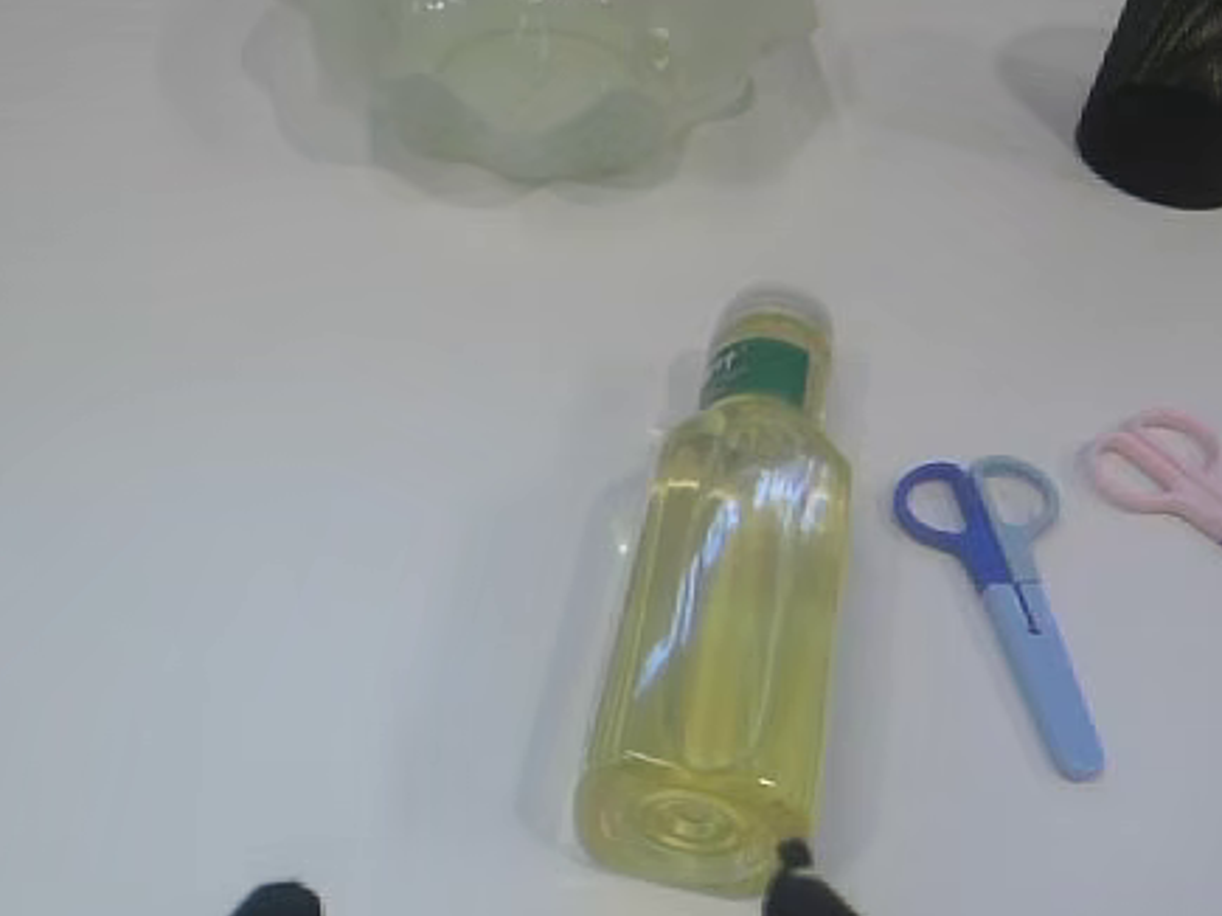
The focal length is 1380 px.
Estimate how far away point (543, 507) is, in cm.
46.5
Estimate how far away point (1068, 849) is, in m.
0.392
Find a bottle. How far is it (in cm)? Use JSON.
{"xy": [714, 701], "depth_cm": 35.7}
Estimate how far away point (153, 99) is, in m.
0.604
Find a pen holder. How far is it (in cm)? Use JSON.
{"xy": [1214, 66], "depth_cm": 52.9}
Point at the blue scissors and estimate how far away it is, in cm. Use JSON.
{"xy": [995, 546], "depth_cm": 45.0}
